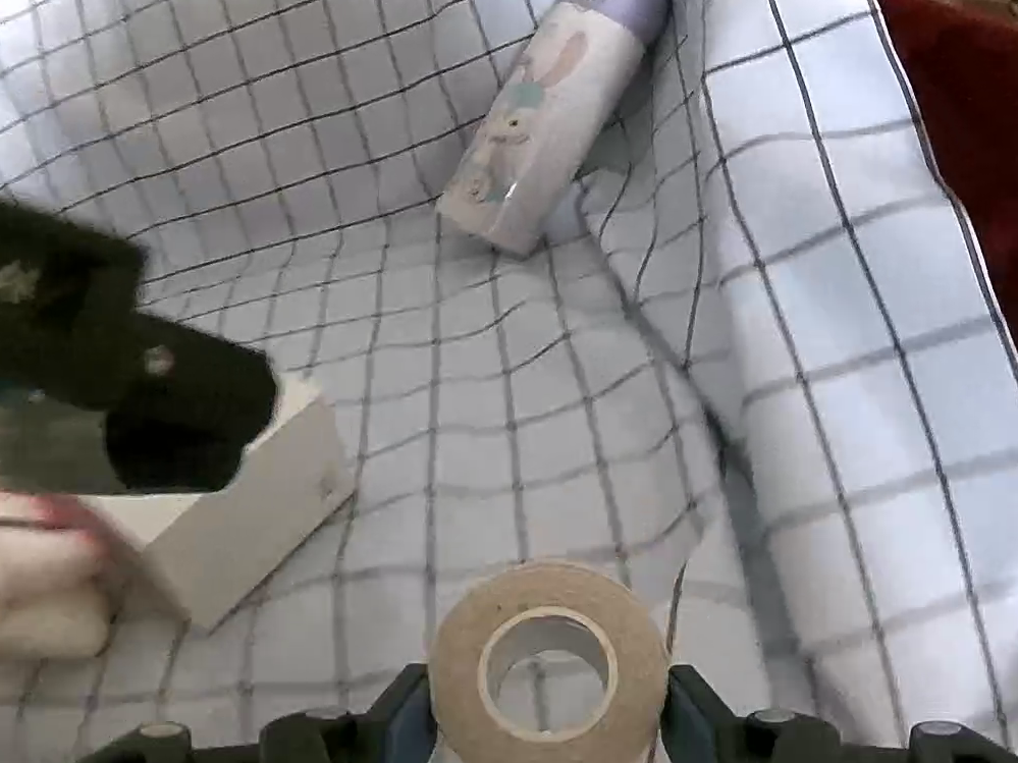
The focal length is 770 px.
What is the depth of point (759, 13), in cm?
22.2
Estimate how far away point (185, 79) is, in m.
0.405
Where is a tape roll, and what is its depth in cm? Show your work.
Position in the image: (520, 613)
Edge pixels: (449, 744), (647, 613)
Size in pixels = √((647 - 449)² + (744 - 613)²) = 237 px
Physical size ≈ 3.8 cm
Distance from the camera = focal length × physical size / size in pixels = 770 × 3.8 / 237 = 12.3 cm
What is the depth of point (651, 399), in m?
0.300
